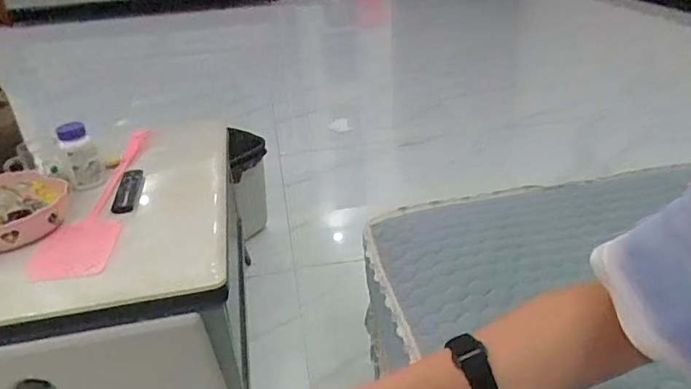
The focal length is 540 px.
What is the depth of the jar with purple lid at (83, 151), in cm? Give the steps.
Edges: (65, 123), (91, 188)
Physical size ≈ 13.4 cm
Apparent size = √((91 − 65)² + (188 − 123)²) = 70 px
Distance from the camera = focal length × physical size ÷ apparent size = 540 × 13.4 ÷ 70 = 103.4 cm
